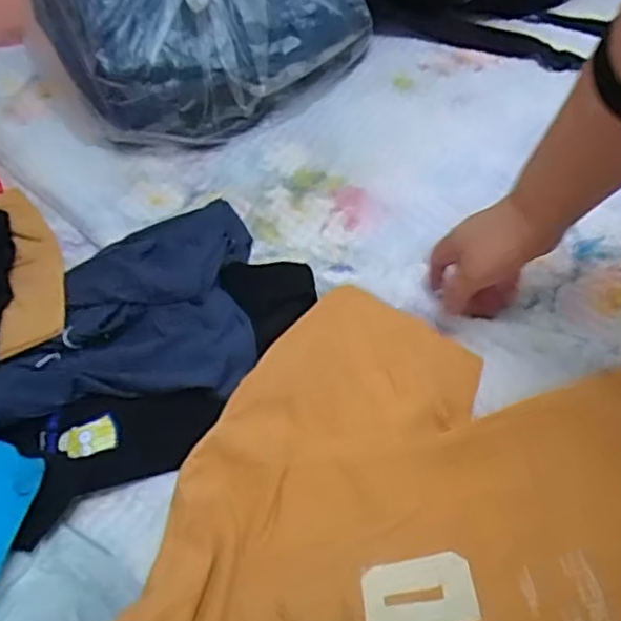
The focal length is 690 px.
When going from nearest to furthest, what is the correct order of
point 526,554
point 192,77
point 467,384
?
point 526,554
point 467,384
point 192,77

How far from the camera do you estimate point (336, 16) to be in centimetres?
87.4

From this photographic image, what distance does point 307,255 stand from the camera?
30.58 inches

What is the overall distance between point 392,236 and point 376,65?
30.5cm

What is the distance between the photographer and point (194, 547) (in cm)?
55.4

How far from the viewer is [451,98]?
0.893m

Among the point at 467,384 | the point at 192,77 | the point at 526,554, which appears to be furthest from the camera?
the point at 192,77

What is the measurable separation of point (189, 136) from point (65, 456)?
1.431 ft

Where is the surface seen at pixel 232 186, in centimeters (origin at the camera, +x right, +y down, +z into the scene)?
(-9.3, -15.0, 85.1)

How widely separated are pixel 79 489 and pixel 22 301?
24.8cm

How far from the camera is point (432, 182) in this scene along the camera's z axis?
814 mm

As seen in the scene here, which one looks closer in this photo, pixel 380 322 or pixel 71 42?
pixel 380 322

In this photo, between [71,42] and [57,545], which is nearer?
[57,545]

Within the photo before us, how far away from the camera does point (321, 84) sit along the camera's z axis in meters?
0.906

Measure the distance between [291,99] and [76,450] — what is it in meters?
0.517

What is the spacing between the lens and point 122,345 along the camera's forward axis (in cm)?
67.4

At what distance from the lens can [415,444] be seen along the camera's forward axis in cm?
57.9

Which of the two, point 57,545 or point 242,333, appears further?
point 242,333

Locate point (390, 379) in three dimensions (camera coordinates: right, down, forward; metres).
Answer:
(0.075, 0.064, 0.627)

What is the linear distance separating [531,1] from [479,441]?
73.8 centimetres

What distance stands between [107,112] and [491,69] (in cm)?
49.9

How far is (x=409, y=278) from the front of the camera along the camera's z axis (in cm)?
72.1

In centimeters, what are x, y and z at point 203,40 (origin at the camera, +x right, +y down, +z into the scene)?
(-12.7, -32.6, 85.2)
